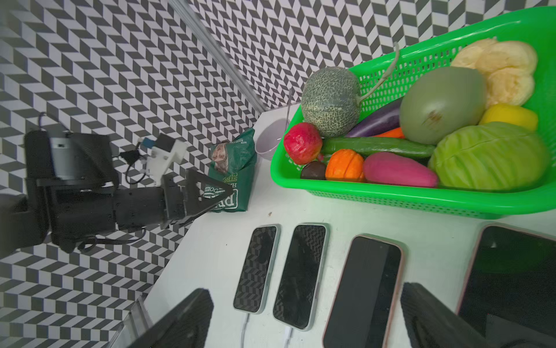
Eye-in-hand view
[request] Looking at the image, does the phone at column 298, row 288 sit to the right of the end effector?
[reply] Yes
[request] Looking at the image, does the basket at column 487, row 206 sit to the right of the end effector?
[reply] Yes
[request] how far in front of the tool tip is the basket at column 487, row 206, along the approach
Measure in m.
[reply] Roughly 0.069 m
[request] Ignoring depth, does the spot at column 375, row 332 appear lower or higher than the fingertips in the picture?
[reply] Lower
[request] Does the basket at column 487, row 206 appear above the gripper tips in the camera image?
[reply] Yes
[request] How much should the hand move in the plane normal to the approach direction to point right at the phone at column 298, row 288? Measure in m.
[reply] Right: 0.014 m / down: 0.187 m
